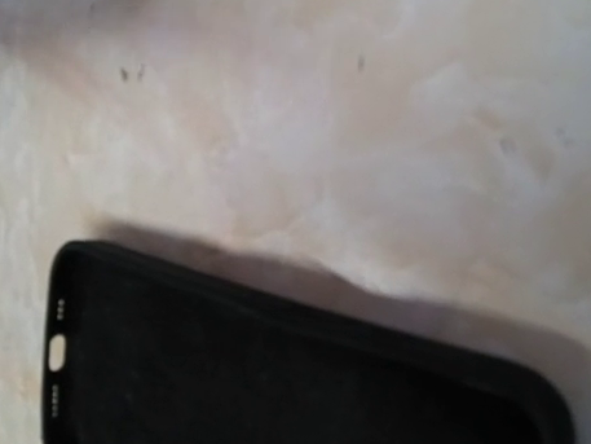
Input: Depth reading at the spot at pixel [78, 366], in millimeters? Answer in JSON.
Output: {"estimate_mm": 194}
Input: quick q: the spot at pixel [100, 425] farther from cam than the spot at pixel [405, 227]? Answer in JSON.
Output: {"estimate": true}
Input: Between the spot at pixel [167, 7] and the spot at pixel [369, 405], what's closest to the camera? Answer in JSON.
Output: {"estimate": "spot at pixel [369, 405]"}
Input: Identify the one closer to the camera: the spot at pixel [53, 319] or the spot at pixel [248, 431]. Answer in JSON.
Output: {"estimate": "spot at pixel [248, 431]"}
Input: If you measured straight from the spot at pixel [78, 366] to the spot at pixel [53, 319] with a ruler, what would you get, in millimeters? Answer in JSON.
Output: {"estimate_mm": 17}
